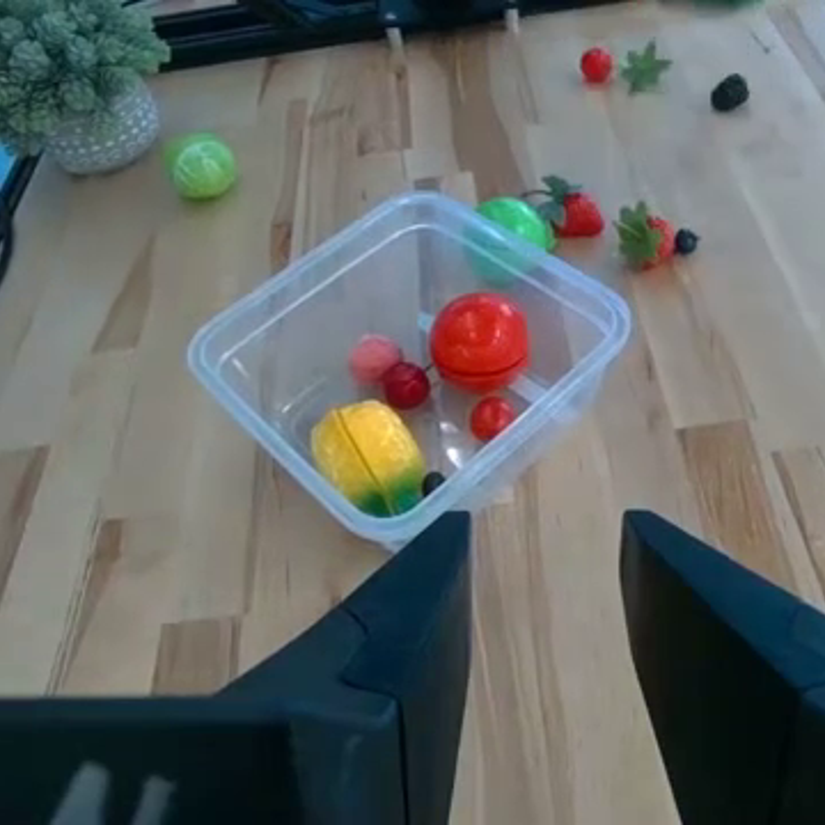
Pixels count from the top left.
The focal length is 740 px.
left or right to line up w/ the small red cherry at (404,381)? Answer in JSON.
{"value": "left"}
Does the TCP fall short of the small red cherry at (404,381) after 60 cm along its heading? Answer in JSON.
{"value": false}
